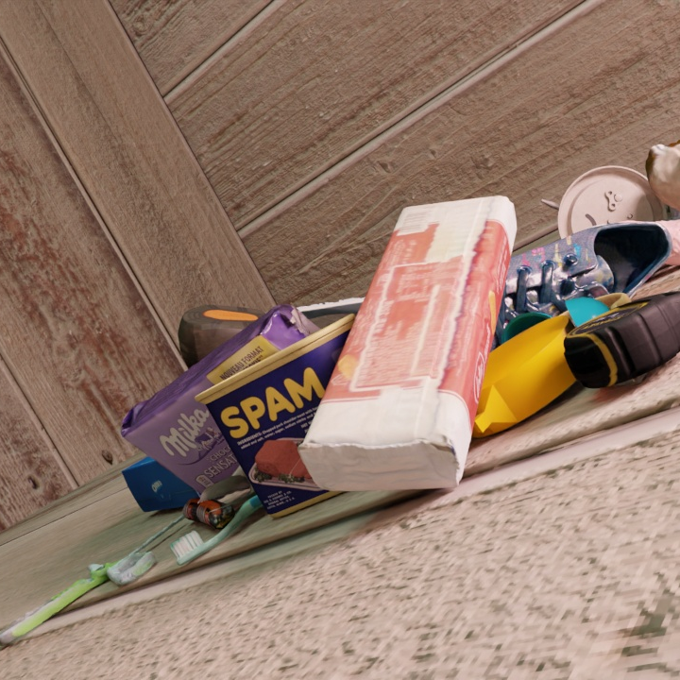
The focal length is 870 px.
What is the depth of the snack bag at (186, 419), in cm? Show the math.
Opposite edges: (143, 452), (317, 326)
Real span: about 16.2 cm
Apparent span = sqrt((317 - 143)^2 + (452 - 326)^2) = 215 px
Depth = focal length * real span / apparent span = 870 * 16.2 / 215 = 65.6 cm
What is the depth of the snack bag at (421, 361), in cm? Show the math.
Opposite edges: (438, 203), (374, 490)
Real span: about 16.4 cm
Apparent span = sqrt((438 - 374)^2 + (490 - 203)^2) = 294 px
Depth = focal length * real span / apparent span = 870 * 16.4 / 294 = 48.5 cm
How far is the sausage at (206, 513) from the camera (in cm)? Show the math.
Opposite edges: (185, 503), (230, 520)
Real span: about 3.7 cm
Apparent span = sqrt((230 - 185)^2 + (520 - 503)^2) = 48 px
Depth = focal length * real span / apparent span = 870 * 3.7 / 48 = 67.1 cm
